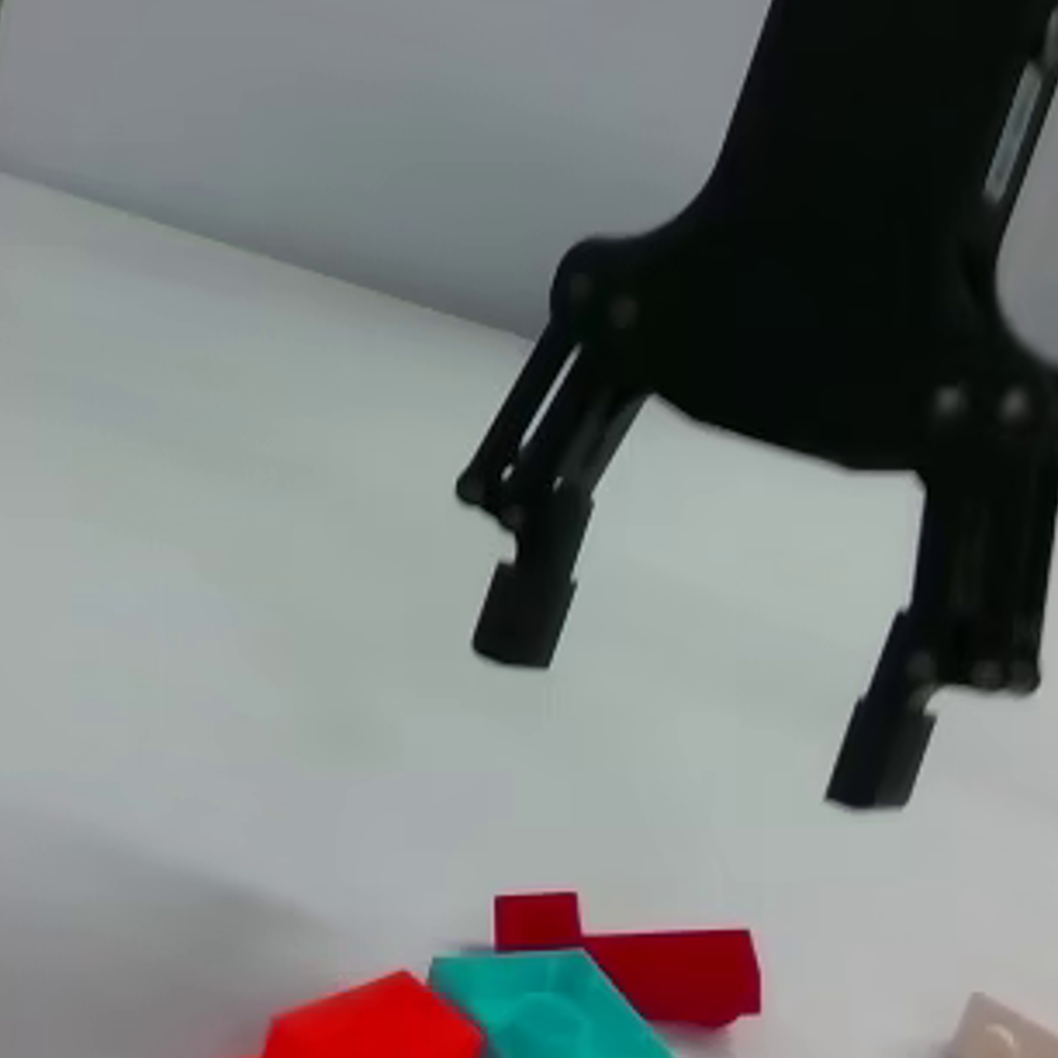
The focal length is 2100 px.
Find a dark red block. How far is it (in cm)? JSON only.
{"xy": [675, 973], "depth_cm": 38.2}
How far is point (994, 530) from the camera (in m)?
0.329
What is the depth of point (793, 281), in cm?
33.2
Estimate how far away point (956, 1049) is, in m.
0.395
